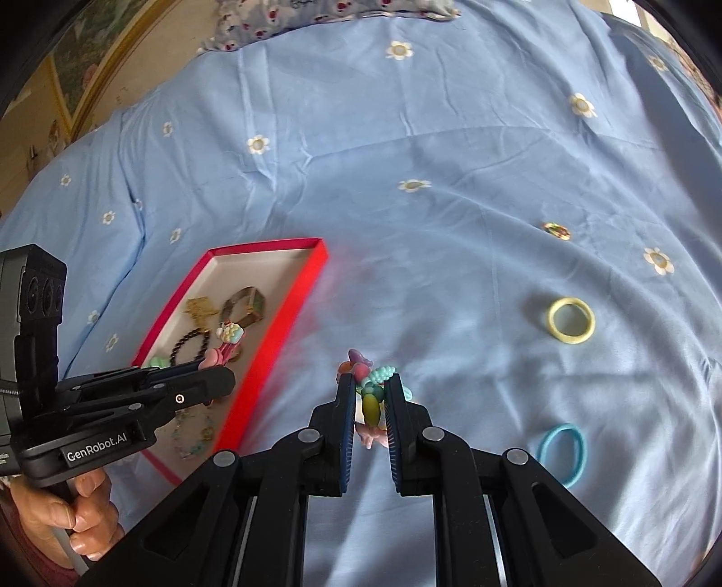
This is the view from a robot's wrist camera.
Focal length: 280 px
The z-distance from the camera to the surface at (389, 92) is 14.6 in.
The Euclidean distance from the surface at (341, 403) to the surface at (237, 338) measures 4.1 in.
The camera is separated from the surface at (312, 474) by 2.7 in.
